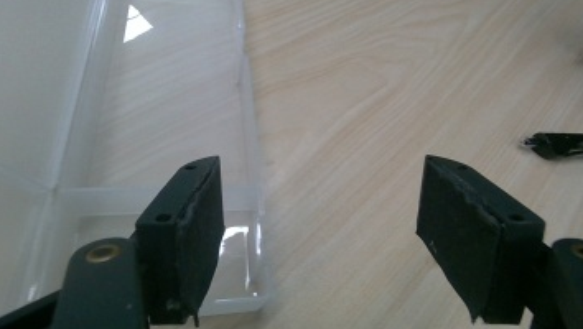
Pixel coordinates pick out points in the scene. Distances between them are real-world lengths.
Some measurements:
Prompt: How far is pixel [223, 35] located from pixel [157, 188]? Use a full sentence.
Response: From pixel [223, 35] to pixel [157, 188] it is 109 mm.

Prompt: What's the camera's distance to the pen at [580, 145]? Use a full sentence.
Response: The distance from the camera to the pen at [580, 145] comes out to 215 mm.

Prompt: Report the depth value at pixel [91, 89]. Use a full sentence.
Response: The z-distance from the camera to pixel [91, 89] is 171 mm.

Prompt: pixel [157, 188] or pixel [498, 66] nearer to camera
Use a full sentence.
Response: Out of pixel [157, 188] and pixel [498, 66], closest to the camera is pixel [157, 188].

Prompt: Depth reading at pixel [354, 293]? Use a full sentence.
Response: Relative to the camera, pixel [354, 293] sits at a depth of 145 mm.

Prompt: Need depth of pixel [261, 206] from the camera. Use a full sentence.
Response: The depth of pixel [261, 206] is 157 mm.

